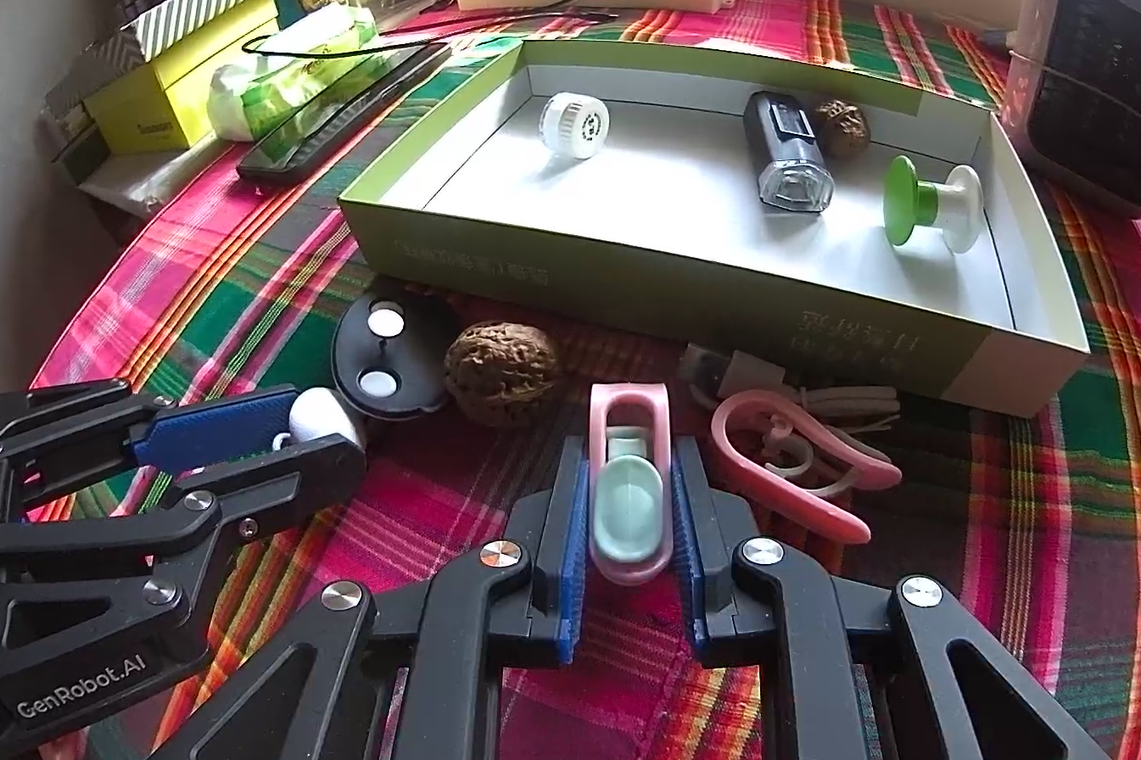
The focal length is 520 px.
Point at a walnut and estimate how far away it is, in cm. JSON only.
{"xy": [502, 372], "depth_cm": 12.4}
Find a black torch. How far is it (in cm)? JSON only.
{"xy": [785, 160], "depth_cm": 17.8}
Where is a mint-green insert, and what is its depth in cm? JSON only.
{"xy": [628, 500], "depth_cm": 10.1}
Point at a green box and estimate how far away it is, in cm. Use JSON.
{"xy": [628, 271], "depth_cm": 13.7}
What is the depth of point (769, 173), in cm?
18.1
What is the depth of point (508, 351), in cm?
12.5
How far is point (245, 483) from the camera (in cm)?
9.2
